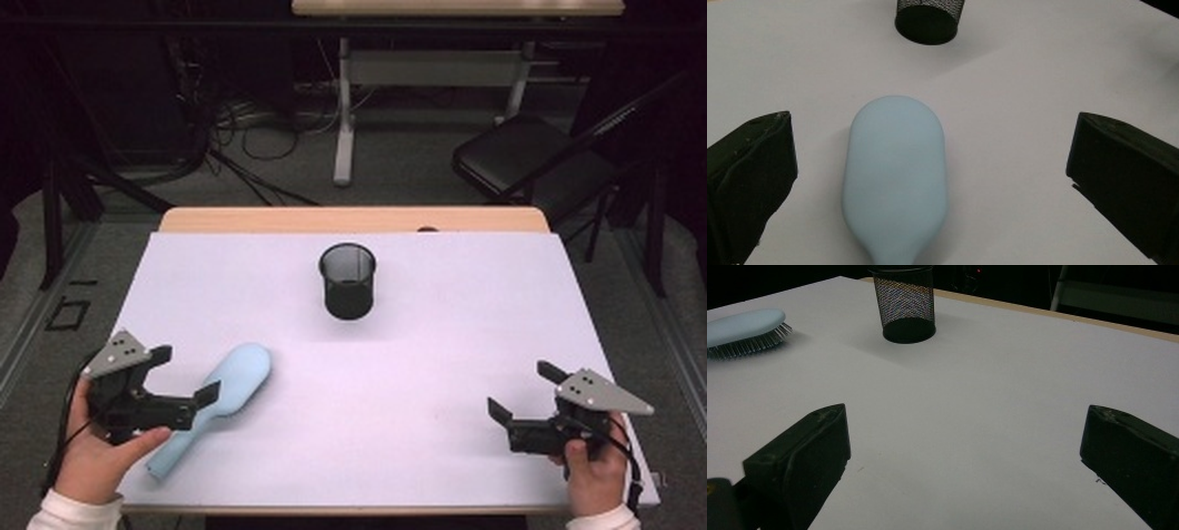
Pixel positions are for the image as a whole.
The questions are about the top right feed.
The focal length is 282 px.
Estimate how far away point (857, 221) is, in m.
0.17
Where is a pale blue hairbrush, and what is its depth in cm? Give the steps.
Position in the image: (894, 173)
Opposite edges: (843, 186), (947, 186)
Size in pixels = 947 - 843 = 104 px
Actual size ~ 7.0 cm
Depth = focal length * actual size / size in pixels = 282 * 7.0 / 104 = 19.0 cm
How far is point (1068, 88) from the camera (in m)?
0.33
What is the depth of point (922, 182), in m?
0.19
